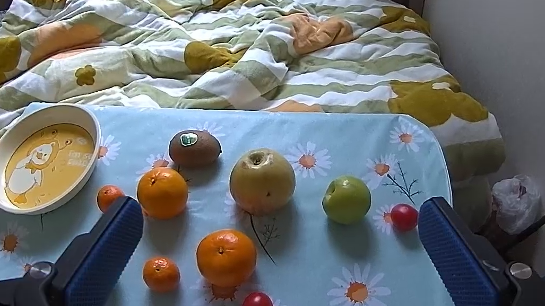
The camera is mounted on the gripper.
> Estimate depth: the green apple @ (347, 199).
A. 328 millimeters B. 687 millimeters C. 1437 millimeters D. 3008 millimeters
A
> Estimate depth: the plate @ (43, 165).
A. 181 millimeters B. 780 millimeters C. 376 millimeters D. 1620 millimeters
C
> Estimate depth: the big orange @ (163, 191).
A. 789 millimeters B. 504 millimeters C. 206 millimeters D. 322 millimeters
D
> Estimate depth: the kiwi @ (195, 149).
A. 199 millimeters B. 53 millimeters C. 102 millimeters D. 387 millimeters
D
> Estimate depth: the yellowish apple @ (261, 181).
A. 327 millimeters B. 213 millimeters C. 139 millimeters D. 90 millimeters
A
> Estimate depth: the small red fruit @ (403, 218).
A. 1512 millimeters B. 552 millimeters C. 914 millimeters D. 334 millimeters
D
